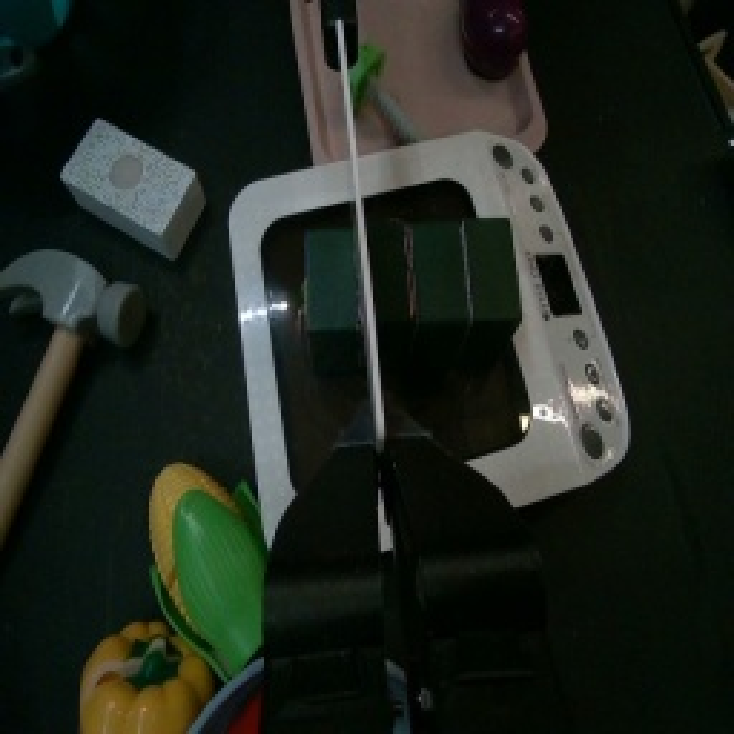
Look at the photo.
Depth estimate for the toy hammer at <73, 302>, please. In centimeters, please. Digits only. 19.7
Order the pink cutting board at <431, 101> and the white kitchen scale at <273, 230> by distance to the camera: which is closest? white kitchen scale
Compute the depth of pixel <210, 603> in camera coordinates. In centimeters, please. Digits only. 16.0
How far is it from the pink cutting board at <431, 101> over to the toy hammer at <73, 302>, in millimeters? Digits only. 201
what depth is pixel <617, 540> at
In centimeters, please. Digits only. 20.9
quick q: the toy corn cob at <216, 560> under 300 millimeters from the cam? yes
